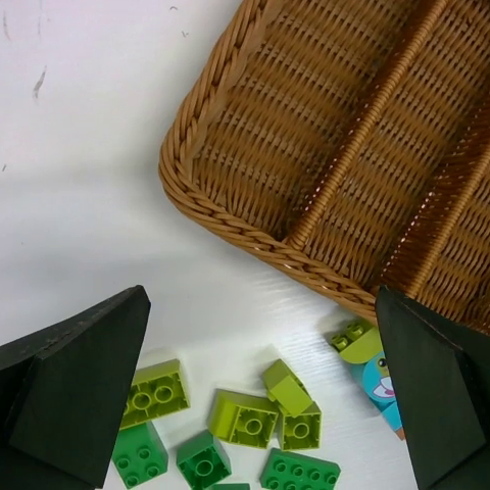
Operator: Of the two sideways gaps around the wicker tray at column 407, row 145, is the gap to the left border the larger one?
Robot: yes
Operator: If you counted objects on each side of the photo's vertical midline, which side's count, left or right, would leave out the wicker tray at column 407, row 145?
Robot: left
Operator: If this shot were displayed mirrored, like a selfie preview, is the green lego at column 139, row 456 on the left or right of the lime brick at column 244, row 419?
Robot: right
